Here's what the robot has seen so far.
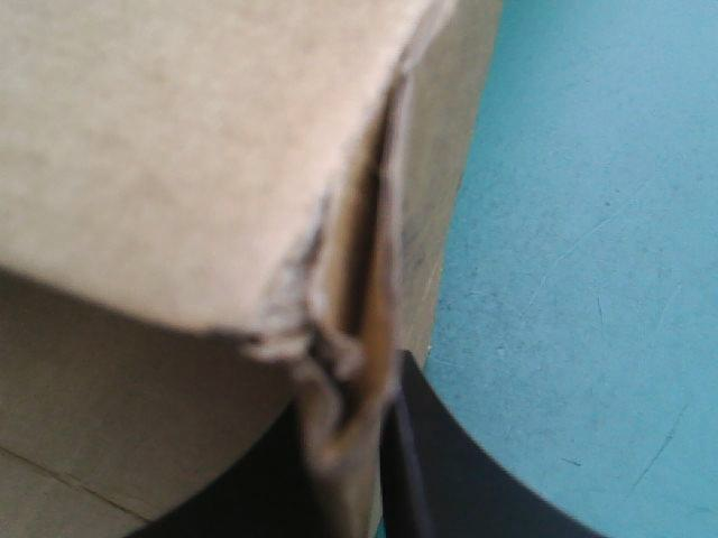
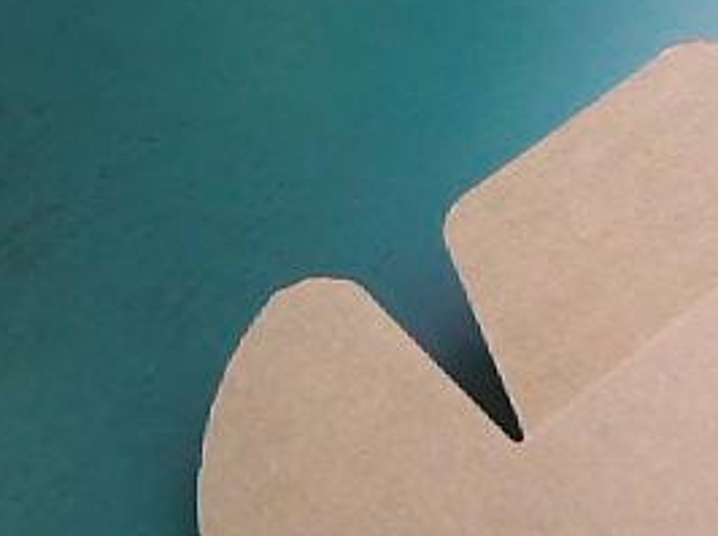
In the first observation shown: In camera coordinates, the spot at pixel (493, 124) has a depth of 30 centimetres.
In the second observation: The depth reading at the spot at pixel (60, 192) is 52 centimetres.
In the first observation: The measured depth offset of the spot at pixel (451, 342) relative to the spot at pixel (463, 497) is 17 centimetres.
